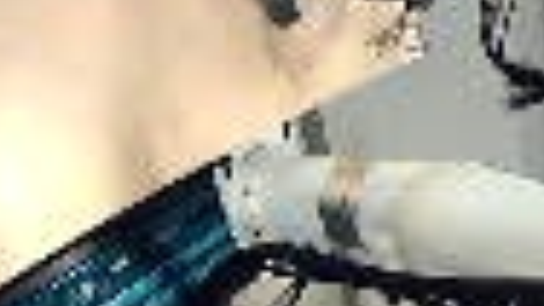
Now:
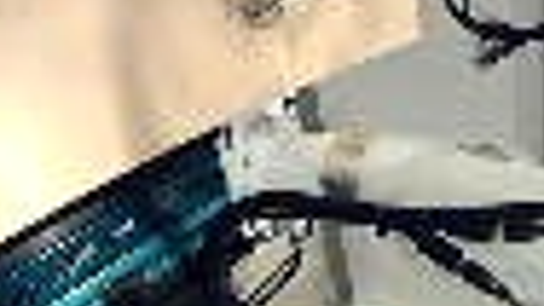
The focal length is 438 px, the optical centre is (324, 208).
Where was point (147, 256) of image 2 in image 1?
[147, 290]
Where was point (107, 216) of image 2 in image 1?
[106, 251]
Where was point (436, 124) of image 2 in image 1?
[439, 148]
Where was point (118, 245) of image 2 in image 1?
[117, 280]
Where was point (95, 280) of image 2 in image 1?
out of view
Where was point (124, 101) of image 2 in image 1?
[123, 146]
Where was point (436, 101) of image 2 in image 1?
[441, 119]
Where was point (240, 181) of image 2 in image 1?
[239, 211]
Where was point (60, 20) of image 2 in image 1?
[53, 61]
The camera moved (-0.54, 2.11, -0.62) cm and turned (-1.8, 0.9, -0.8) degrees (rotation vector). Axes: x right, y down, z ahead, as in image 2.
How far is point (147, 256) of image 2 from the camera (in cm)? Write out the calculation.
Match in image 1: (147, 290)
Lens distortion: too large to triangulate
Depth by eye ≈ 44.1 cm
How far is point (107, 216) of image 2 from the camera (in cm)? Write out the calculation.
Match in image 1: (106, 251)
Lens distortion: too large to triangulate
Depth by eye ≈ 39.5 cm
